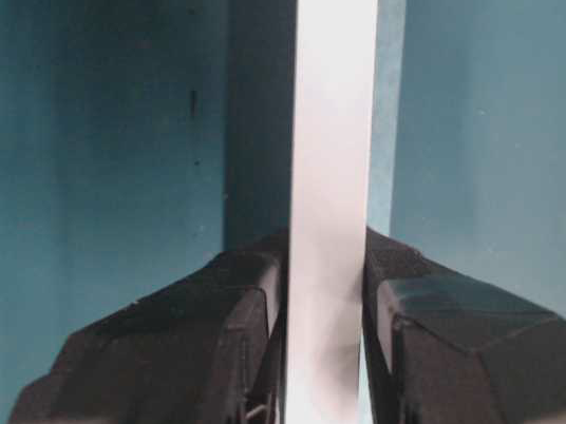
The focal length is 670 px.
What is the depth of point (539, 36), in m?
0.179
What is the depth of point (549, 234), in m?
0.191
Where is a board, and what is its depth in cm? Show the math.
Position in the image: (333, 175)
Opposite edges: (291, 201), (365, 204)
Size in pixels = √((365 - 291)² + (204 - 201)²) = 74 px
Real size ≈ 1.4 cm
Depth = focal length × real size / size in pixels = 670 × 1.4 / 74 = 12.7 cm
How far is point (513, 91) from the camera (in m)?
0.182
